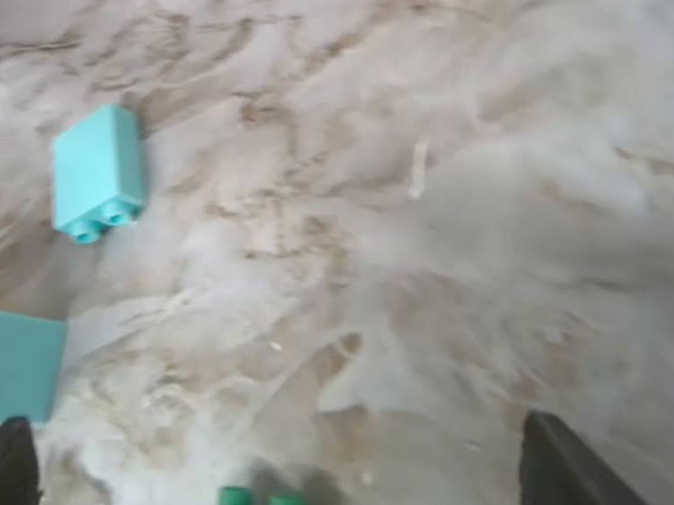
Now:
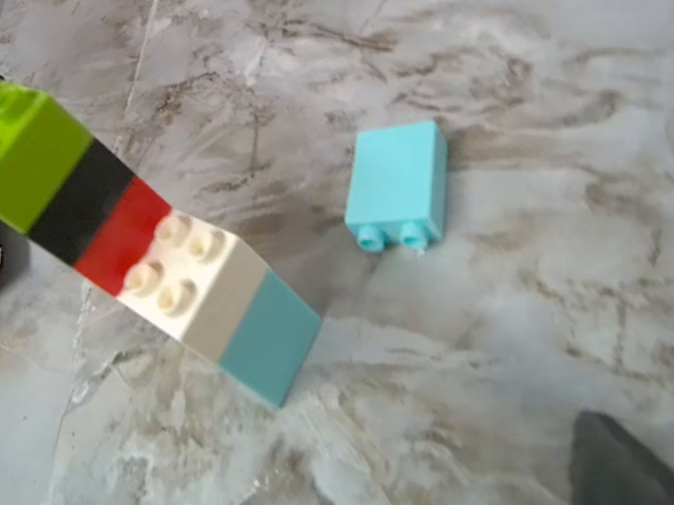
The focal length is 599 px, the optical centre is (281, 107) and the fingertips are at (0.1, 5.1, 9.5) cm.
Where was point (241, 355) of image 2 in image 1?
out of view
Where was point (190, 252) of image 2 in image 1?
out of view
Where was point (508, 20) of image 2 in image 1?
out of view
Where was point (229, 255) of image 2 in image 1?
out of view
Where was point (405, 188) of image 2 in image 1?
[96, 175]
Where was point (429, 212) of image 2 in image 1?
[120, 187]
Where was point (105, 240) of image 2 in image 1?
out of view
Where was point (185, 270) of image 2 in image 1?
out of view
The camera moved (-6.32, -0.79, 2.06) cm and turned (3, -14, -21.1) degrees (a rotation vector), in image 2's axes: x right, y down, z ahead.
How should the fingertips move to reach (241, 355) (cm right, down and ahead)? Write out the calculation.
Match in image 1: out of view, so can't triangulate
Estimated depth: about 18.4 cm
Right of the camera: about -1.2 cm
Down from the camera: about 7.1 cm
From the fingertips = (right, down, depth) - fingertips = (-1.2, 7.1, 18.4) - (0.1, 5.1, 9.5) = (-1.3, 2.0, 8.9) cm
Between the fingers? no
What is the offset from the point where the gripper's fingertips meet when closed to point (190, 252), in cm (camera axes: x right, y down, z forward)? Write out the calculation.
Match in image 1: out of view, so can't triangulate
Estimated depth: about 17.8 cm
Right of the camera: about -2.7 cm
Down from the camera: about 4.0 cm
From the fingertips = (right, down, depth) - fingertips = (-2.7, 4.0, 17.8) - (0.1, 5.1, 9.5) = (-2.8, -1.1, 8.3) cm
Between the fingers? no
